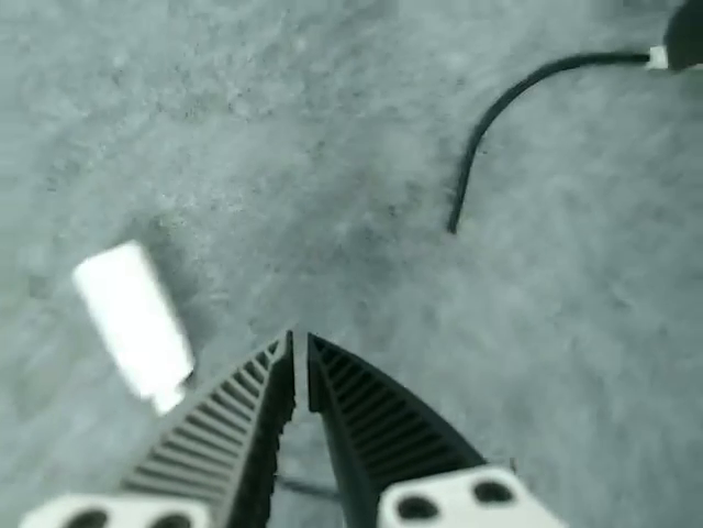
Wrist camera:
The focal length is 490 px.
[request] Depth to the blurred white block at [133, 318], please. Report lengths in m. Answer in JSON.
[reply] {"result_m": 0.176}
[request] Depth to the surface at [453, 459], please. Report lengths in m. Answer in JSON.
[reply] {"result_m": 0.084}
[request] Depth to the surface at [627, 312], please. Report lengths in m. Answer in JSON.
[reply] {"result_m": 0.191}
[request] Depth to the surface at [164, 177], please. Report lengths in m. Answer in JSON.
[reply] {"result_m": 0.192}
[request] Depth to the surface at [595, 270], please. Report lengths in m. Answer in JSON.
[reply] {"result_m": 0.193}
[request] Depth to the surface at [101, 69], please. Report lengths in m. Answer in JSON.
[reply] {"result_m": 0.196}
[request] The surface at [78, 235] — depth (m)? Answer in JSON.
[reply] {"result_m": 0.188}
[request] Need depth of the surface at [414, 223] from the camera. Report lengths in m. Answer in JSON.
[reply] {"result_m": 0.192}
